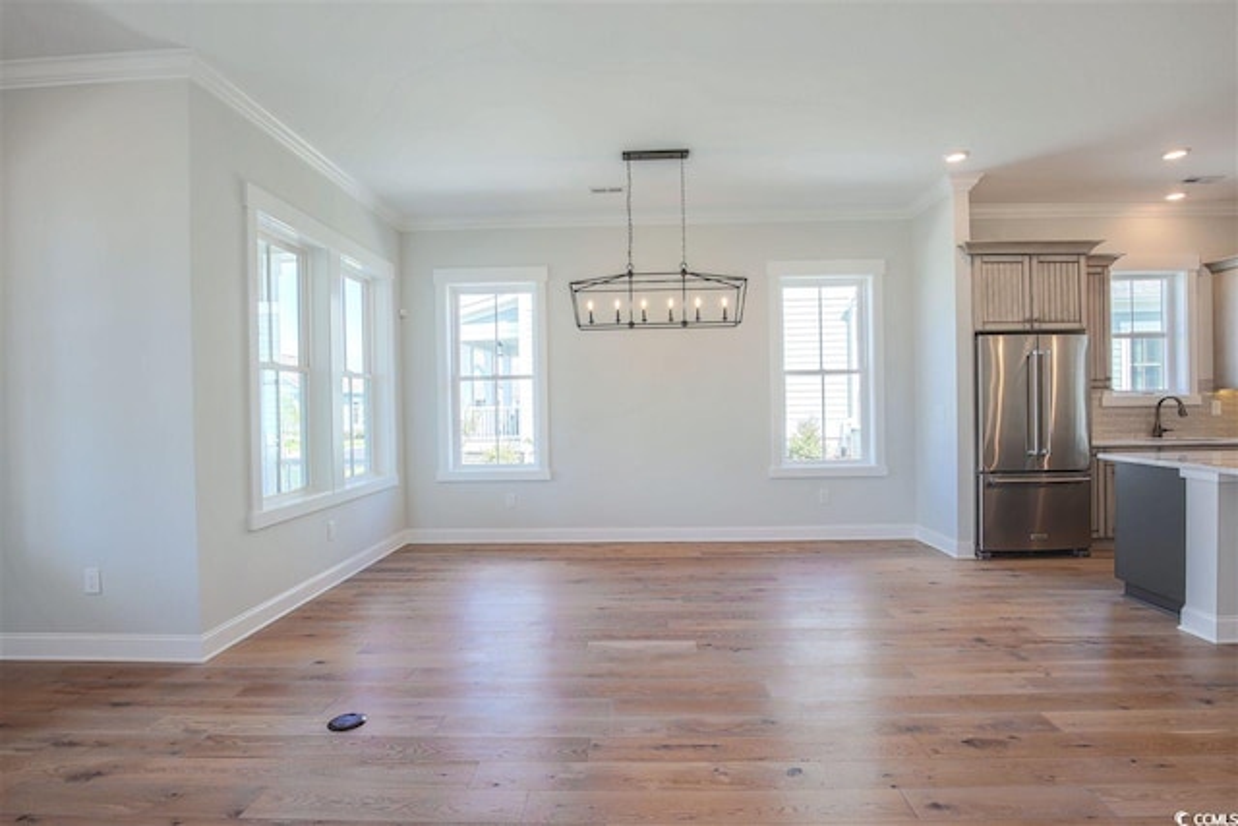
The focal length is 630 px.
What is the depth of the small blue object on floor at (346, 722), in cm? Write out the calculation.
Opposite edges: (326, 726), (366, 719)
True span ≈ 15.8 cm
Span in pixels = √((366 - 326)² + (726 - 719)²) = 41 px
Distance from the camera = focal length × true span / span in pixels = 630 × 15.8 / 41 = 242.8 cm
